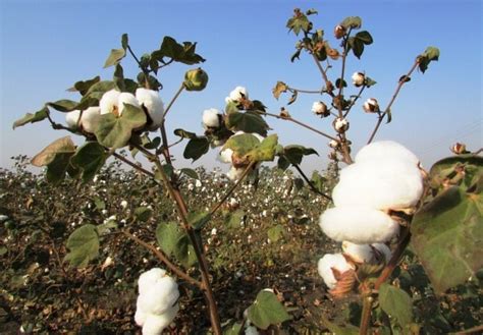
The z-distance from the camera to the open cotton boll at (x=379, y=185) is 482 mm.
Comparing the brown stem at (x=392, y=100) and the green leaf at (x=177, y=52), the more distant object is the brown stem.
